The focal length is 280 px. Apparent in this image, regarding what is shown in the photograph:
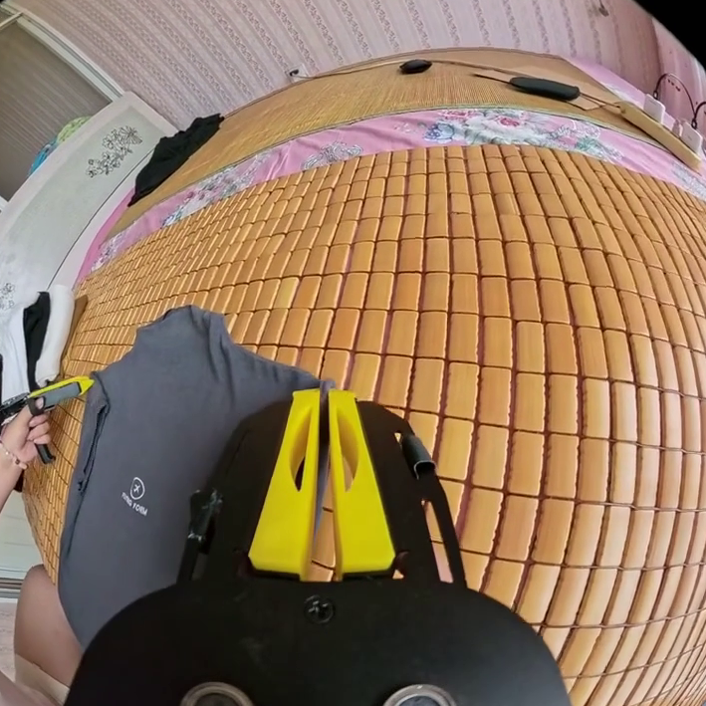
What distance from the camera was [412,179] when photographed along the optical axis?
0.297 metres

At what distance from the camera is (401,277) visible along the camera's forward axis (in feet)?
0.776

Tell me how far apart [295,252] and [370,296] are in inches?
4.57

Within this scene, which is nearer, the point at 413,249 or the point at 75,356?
the point at 413,249

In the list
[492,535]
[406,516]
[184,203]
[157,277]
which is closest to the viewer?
[406,516]

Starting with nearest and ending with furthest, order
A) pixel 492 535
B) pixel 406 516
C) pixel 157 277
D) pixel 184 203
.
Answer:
pixel 406 516 → pixel 492 535 → pixel 157 277 → pixel 184 203

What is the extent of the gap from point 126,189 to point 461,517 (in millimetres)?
1704

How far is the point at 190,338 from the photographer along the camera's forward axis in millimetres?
294

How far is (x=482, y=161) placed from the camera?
0.918 ft

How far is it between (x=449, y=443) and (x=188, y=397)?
0.251 metres

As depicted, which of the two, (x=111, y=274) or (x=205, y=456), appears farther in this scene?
(x=111, y=274)

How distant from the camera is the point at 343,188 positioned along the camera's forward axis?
0.329 meters

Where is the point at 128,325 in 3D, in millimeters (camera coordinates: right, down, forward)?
(-398, -63, 400)

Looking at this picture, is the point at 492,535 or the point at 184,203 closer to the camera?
the point at 492,535

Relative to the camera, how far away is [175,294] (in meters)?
0.361

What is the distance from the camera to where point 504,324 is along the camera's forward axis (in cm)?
19.0

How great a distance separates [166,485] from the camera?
0.713 feet

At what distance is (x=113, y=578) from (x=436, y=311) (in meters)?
0.461

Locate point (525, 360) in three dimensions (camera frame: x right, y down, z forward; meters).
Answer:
(0.119, 0.002, 0.174)

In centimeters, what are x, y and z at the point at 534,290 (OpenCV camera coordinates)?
(14.1, -5.2, 19.3)

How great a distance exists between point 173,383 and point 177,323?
8.9 centimetres

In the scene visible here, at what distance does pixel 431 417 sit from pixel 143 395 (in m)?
0.338

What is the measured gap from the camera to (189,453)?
0.224 m
